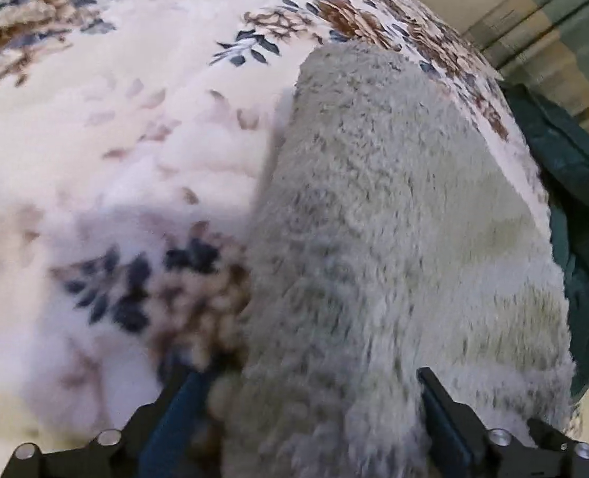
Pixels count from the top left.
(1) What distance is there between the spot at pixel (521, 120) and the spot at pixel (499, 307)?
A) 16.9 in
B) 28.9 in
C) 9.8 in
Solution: B) 28.9 in
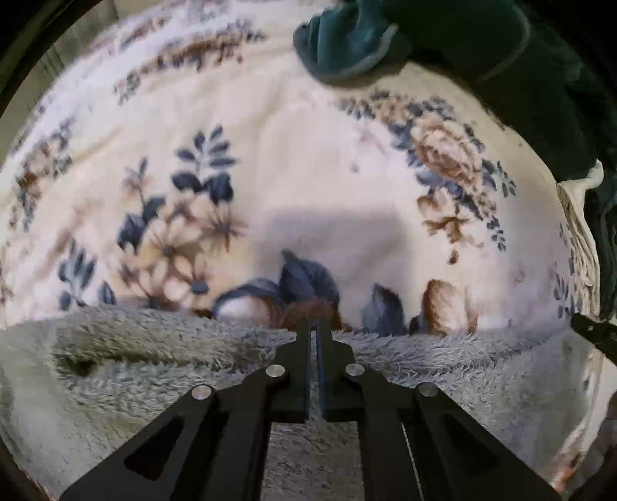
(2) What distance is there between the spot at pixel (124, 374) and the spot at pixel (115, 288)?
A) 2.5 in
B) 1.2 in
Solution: A) 2.5 in
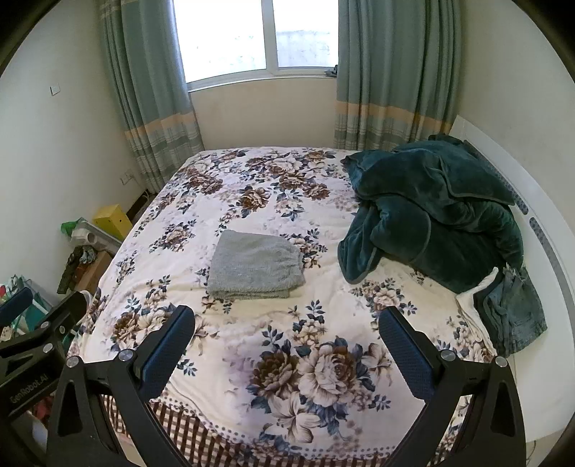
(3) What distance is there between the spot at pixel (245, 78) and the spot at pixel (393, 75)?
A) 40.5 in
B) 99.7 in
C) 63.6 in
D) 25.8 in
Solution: A) 40.5 in
